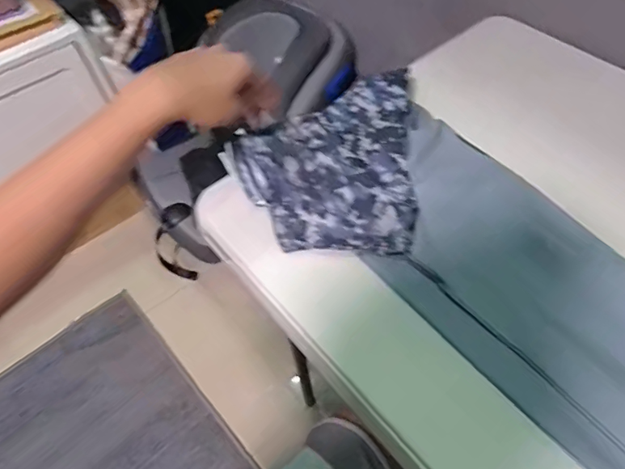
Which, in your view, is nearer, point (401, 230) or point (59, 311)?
point (401, 230)

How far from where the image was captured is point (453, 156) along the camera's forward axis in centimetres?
54.2

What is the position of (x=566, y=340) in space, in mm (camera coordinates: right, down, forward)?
(257, 107, 459)

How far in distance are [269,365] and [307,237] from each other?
789 millimetres

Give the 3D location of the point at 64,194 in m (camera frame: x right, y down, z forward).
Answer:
(-0.207, -0.033, 0.393)

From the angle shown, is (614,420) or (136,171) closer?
(614,420)

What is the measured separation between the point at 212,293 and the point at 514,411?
99.9cm

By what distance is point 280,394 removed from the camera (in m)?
1.16

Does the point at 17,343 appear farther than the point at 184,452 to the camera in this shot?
Yes

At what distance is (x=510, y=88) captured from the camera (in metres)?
0.71

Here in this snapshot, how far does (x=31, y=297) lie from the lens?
1314 millimetres

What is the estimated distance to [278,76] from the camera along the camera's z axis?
106.2 centimetres

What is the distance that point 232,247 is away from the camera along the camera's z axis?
52.9cm

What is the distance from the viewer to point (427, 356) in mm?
527

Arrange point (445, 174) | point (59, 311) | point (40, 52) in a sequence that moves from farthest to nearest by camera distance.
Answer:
point (59, 311) > point (40, 52) > point (445, 174)

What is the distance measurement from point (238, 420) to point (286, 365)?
174mm

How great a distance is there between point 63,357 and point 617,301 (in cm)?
128.1

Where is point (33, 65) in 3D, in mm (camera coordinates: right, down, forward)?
(-581, -354, 985)

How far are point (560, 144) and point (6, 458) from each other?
4.405 ft

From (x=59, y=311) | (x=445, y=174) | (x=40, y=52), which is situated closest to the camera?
(x=445, y=174)

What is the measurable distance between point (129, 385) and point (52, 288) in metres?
0.38

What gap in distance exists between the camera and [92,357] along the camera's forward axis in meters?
1.25

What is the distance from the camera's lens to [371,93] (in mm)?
583
